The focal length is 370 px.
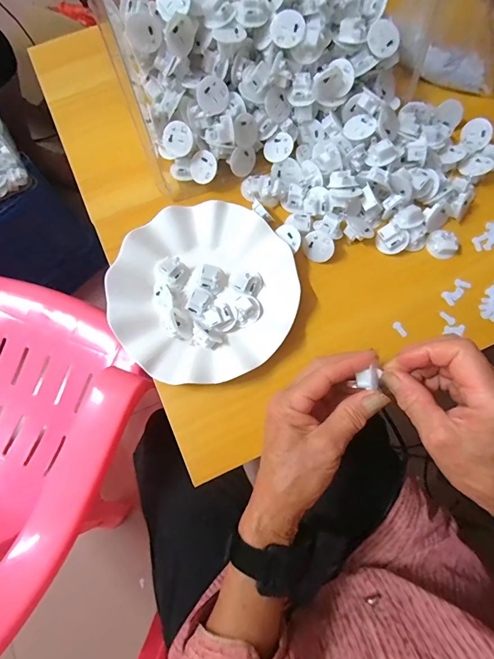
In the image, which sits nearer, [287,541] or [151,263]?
[287,541]

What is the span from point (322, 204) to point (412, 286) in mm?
127

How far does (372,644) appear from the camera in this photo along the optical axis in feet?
0.951

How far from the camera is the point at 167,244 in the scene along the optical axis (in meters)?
0.385

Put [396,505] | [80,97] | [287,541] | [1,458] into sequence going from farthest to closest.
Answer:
[1,458] > [80,97] > [396,505] > [287,541]

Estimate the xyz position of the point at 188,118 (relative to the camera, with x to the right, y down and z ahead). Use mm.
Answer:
(-60, -219, 383)

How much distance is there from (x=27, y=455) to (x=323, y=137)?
2.063 ft

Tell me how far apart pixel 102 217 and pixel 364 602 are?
45.6cm

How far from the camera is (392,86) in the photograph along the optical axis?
0.415 m

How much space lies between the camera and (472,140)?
426 millimetres

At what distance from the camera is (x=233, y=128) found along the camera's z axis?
0.373 meters

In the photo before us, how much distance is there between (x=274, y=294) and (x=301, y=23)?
255 mm

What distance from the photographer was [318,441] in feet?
0.888

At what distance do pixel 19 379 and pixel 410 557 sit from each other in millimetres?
613

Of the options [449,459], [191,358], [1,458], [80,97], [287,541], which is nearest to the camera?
[449,459]

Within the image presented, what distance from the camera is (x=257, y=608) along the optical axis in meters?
0.285

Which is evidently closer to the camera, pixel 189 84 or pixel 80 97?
pixel 189 84

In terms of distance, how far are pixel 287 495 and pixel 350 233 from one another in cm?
26.2

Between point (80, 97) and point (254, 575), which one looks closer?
point (254, 575)

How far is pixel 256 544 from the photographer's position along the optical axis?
27.0 centimetres

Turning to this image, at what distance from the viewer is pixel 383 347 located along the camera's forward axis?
0.368 m

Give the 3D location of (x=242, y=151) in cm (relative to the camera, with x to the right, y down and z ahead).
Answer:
(-0.5, -18.9, 39.3)

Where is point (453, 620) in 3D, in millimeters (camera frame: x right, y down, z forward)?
(165, 233, 295)
